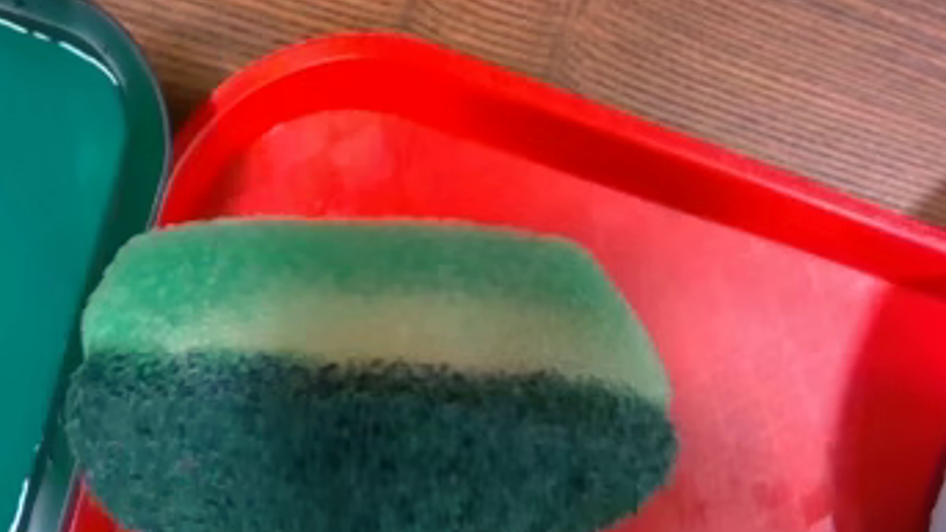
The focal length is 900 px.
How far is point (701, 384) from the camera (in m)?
0.235
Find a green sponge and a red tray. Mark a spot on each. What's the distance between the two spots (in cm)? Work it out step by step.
Green sponge: pixel (370, 390), depth ~ 7.3 cm
Red tray: pixel (842, 323), depth ~ 23.9 cm
Difference across the image ~ 13.0 cm
Depth difference = 23.9 - 7.3 = 16.6 cm
Straight-line distance = sqrt(difference across the image**2 + depth difference**2) = sqrt(13.0**2 + 16.6**2) = 21.1 cm
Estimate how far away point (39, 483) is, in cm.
20.4
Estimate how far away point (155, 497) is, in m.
0.078
